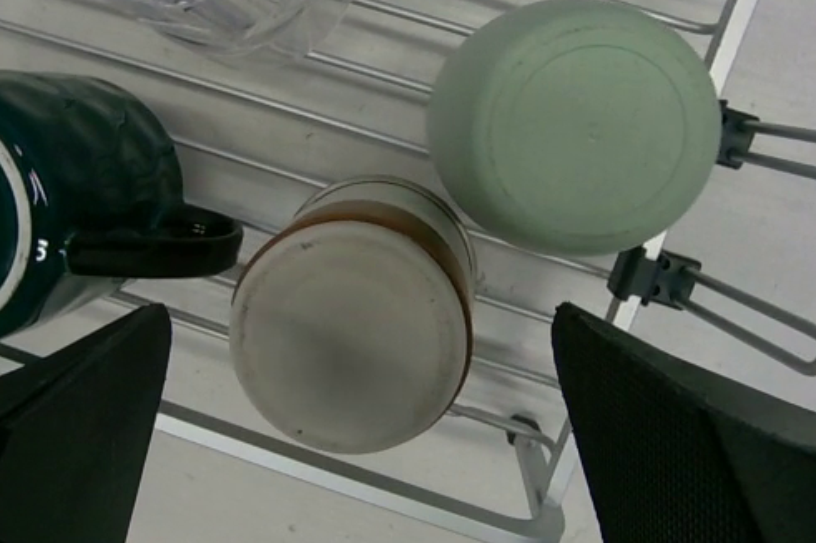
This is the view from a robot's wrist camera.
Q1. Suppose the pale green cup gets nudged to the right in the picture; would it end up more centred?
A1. no

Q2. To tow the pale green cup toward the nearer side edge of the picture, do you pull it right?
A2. yes

